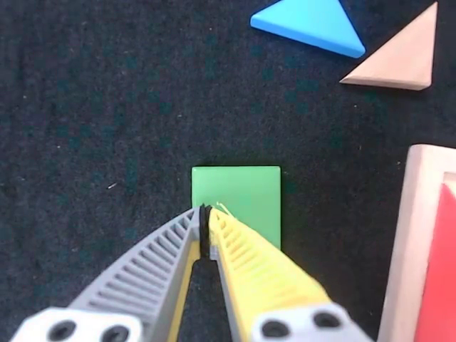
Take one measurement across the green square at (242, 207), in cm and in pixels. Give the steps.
Real size ≈ 3.5 cm
Opposite edges: (192, 207), (281, 207)
Size in the image = 281 - 192 = 89 px
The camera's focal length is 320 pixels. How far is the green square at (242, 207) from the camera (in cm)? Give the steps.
Distance from the camera = focal length · real size / size in the image = 320 · 3.5 / 89 = 12.6 cm
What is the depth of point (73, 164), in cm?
13.2
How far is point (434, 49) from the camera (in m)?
0.135
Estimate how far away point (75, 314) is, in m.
0.072
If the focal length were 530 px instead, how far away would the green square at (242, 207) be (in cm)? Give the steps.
Distance from the camera = focal length · real size / size in the image = 530 · 3.5 / 89 = 20.8 cm
